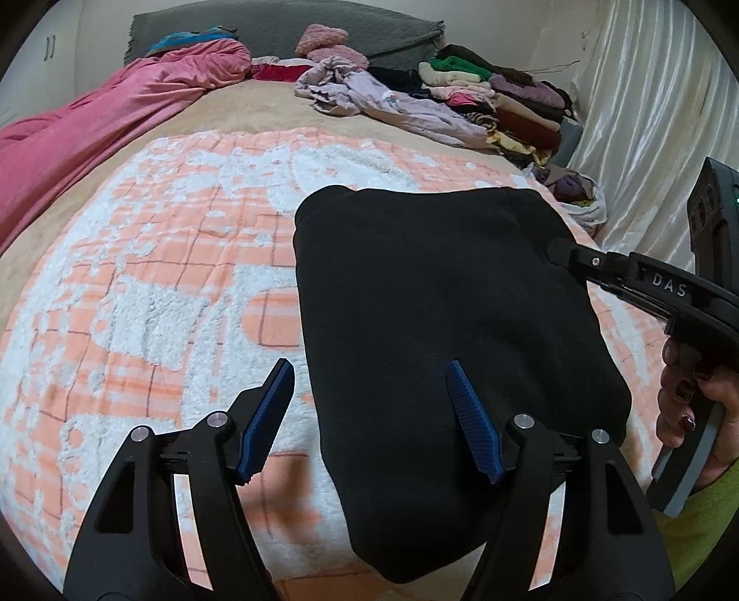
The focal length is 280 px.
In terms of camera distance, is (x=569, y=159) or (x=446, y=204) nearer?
(x=446, y=204)

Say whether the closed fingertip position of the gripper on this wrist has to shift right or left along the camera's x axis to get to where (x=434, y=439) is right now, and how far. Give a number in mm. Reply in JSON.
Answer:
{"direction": "right", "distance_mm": 29}

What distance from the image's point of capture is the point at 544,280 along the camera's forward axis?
15.5cm

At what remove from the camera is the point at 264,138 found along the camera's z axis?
439 mm

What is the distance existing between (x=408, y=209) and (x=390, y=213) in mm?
13

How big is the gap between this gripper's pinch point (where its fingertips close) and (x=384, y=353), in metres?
0.012

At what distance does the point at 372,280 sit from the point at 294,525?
5.75 inches

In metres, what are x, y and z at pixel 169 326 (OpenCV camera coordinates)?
(-0.146, 0.023, 0.170)

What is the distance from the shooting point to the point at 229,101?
68.8 centimetres

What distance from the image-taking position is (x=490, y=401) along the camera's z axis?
0.083 m

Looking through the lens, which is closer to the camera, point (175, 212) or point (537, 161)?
point (175, 212)

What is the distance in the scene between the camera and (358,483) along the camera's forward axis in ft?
0.344

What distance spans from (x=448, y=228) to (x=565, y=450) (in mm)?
150

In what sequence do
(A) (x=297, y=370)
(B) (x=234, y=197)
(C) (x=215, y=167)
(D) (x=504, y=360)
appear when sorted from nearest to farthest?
1. (D) (x=504, y=360)
2. (A) (x=297, y=370)
3. (B) (x=234, y=197)
4. (C) (x=215, y=167)

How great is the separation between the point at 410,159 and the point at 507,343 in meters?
0.468

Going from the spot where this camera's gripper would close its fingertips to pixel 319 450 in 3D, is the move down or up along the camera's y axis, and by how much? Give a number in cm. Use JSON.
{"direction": "down", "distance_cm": 5.5}

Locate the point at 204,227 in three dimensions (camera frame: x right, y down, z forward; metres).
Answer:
(-0.163, -0.067, 0.244)

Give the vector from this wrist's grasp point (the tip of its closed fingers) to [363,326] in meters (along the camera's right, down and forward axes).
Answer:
(-0.003, -0.018, 0.017)

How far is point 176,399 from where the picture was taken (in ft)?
0.460

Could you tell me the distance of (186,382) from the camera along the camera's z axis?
15.0 centimetres

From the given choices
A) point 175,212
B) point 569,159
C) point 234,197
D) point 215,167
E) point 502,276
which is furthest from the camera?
point 569,159

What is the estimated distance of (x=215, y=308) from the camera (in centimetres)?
19.1

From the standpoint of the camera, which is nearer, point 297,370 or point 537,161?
point 297,370

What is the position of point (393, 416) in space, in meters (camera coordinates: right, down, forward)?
(0.011, 0.054, 0.118)

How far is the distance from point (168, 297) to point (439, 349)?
200 mm

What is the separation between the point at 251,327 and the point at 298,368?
0.046 m

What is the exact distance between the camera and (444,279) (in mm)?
160
